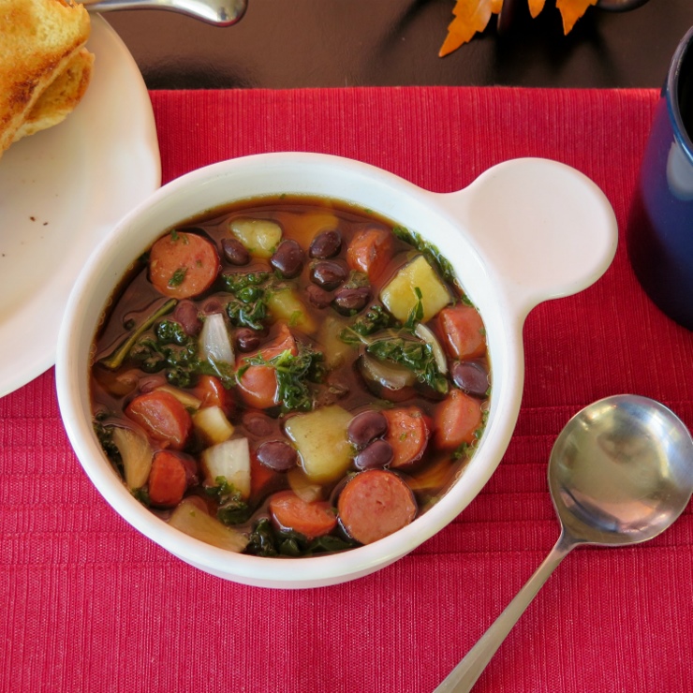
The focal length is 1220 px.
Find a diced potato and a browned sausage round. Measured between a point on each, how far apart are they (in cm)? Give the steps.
Diced potato: pixel (322, 442), depth ≈ 36.0 cm
Browned sausage round: pixel (375, 505), depth ≈ 35.1 cm
Gap in the image plane ≈ 2.3 cm
Depth gap = 36.0 − 35.1 = 0.9 cm
Distance = √(gap in the image plane² + depth gap²) = √(2.3² + 0.9²) = 2.5 cm
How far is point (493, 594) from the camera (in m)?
0.376
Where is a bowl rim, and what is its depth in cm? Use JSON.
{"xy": [277, 565], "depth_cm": 32.3}
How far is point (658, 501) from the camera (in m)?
0.383
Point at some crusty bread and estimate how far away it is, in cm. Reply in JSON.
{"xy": [59, 95], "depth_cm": 42.7}
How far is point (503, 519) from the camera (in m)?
0.385
